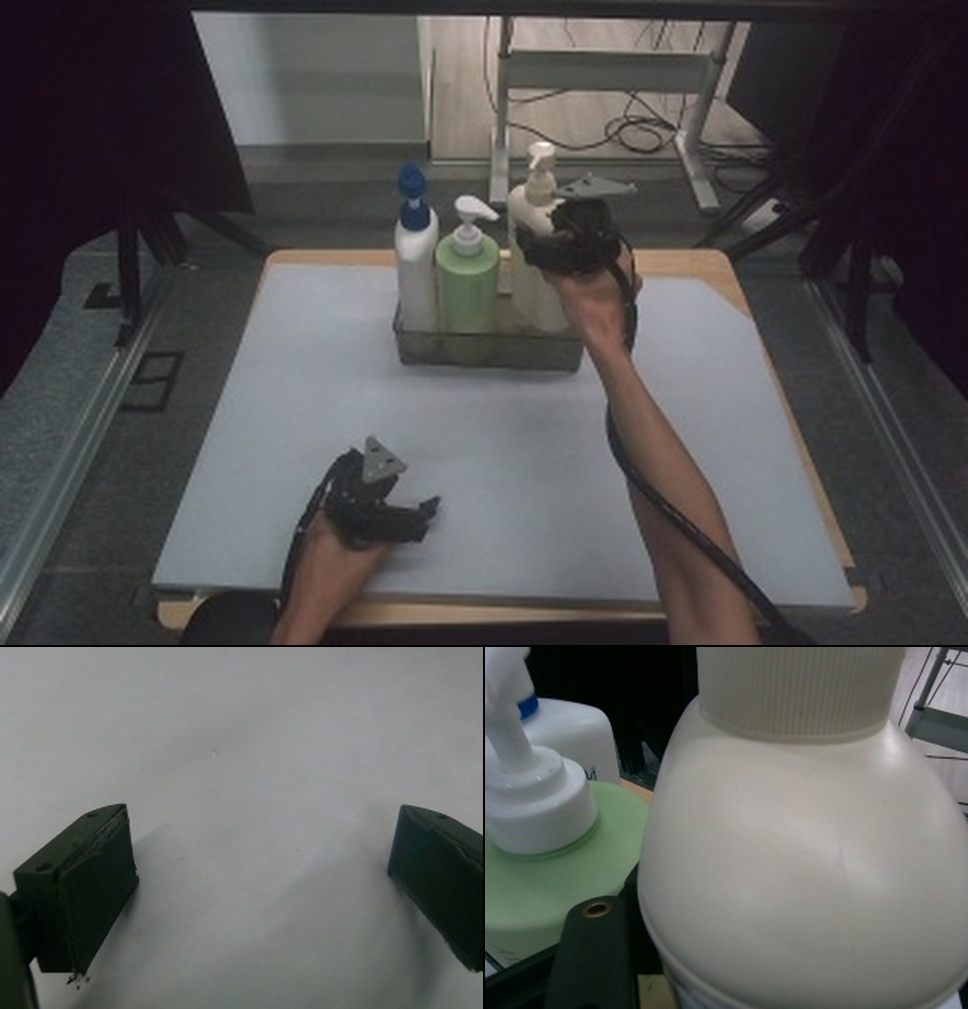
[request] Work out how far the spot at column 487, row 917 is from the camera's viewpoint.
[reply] ~0.116 m
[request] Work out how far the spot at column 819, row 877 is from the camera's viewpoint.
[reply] ~0.055 m
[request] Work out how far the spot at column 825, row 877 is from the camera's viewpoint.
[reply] ~0.054 m
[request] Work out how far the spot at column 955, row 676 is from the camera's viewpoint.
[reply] ~2.462 m
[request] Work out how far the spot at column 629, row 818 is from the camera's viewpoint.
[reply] ~0.151 m
